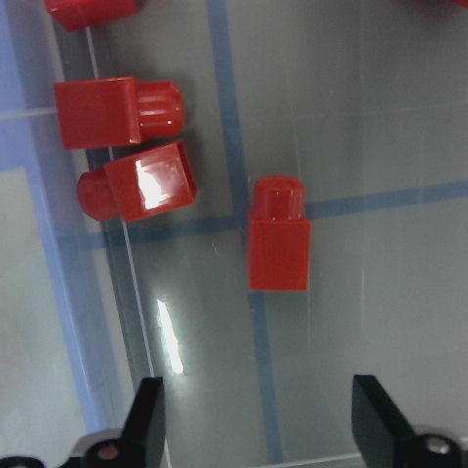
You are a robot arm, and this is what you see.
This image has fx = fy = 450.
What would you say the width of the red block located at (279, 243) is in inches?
1.2 inches
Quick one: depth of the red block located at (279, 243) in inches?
9.0 inches
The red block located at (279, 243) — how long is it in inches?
2.3 inches
